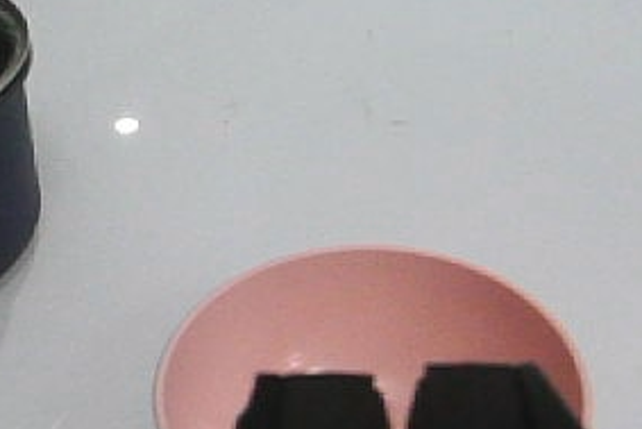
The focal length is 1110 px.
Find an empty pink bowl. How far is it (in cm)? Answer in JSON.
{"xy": [368, 337], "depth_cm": 40.6}
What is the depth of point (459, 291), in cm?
40.2
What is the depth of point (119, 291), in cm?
46.9
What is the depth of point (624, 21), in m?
0.708
